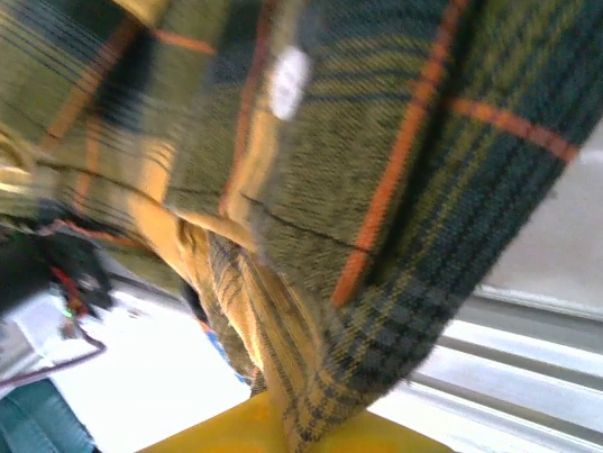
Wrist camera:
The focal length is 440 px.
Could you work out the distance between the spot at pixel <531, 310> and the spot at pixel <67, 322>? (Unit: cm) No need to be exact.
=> about 44 centimeters
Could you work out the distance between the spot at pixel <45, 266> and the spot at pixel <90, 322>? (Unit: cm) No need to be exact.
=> about 8 centimeters
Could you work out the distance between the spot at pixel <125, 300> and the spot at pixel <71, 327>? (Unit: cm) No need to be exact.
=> about 13 centimeters
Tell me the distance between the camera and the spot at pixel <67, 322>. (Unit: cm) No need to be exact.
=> about 45 centimeters
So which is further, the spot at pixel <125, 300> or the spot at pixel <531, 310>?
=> the spot at pixel <125, 300>
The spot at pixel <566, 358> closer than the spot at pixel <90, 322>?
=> yes
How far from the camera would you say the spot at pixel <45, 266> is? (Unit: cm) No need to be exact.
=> about 40 centimeters
